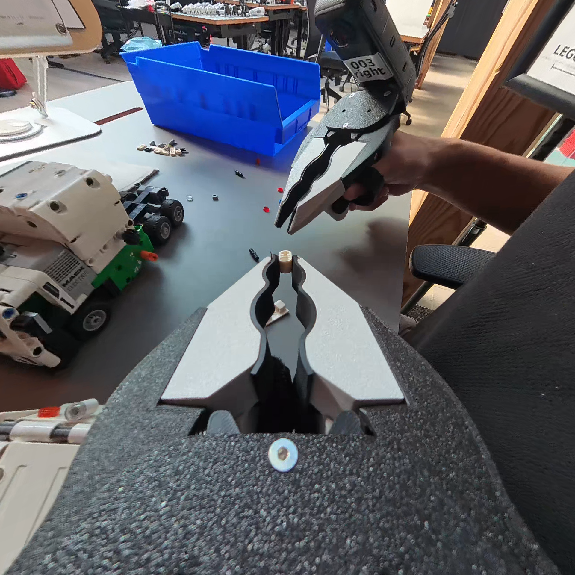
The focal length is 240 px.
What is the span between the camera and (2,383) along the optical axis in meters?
0.172

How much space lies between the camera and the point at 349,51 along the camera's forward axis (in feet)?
0.662

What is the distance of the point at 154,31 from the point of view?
137.05 inches

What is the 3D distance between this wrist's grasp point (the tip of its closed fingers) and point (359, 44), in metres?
0.190

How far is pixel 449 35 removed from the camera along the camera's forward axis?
4.975 m

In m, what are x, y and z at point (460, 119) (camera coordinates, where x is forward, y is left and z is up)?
(0.596, -0.427, 0.414)

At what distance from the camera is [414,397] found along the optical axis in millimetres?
65

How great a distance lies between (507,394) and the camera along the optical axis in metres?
0.154

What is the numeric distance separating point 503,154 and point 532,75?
0.329 meters

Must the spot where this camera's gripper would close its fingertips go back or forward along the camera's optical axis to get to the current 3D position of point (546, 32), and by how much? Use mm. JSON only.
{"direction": "forward", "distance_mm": 235}

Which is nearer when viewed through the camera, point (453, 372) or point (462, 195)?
point (453, 372)

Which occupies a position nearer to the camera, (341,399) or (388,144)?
(341,399)

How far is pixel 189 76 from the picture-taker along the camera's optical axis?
37.6cm

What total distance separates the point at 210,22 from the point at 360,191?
10.718ft

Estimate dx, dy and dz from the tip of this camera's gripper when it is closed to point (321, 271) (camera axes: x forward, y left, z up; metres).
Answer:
(0.114, -0.038, 0.003)

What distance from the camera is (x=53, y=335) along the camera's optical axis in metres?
0.160

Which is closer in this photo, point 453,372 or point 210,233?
point 453,372

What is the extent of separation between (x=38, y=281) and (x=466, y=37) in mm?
7902

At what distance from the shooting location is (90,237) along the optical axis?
174 millimetres

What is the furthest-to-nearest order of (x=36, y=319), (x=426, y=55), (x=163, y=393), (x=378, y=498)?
(x=426, y=55) > (x=36, y=319) > (x=163, y=393) > (x=378, y=498)

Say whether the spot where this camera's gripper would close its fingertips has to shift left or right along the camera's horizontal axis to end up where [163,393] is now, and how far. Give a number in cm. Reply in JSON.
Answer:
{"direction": "left", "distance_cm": 3.4}

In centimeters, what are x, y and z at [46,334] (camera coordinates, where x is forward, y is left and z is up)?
(15.5, 15.5, -3.0)

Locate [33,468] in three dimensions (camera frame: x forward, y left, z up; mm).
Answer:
(98, 103, -73)

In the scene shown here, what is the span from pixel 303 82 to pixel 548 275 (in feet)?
1.796

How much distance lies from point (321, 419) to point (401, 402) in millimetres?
124

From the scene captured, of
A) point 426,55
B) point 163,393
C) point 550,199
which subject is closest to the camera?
point 163,393

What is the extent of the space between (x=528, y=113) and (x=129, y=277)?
82.8 centimetres
